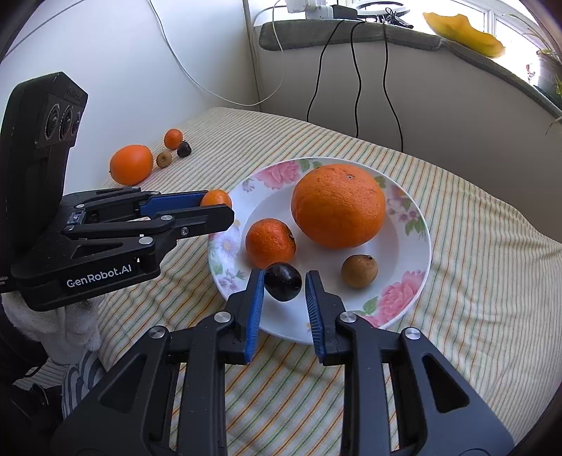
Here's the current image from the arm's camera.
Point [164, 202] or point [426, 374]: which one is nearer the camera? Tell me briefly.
Looks like point [426, 374].
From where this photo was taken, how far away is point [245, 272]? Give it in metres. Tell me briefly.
0.158 m from the camera.
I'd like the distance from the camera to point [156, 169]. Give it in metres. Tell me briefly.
0.313 m from the camera.
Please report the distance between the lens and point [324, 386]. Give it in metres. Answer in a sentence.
I'd estimate 0.113 m.
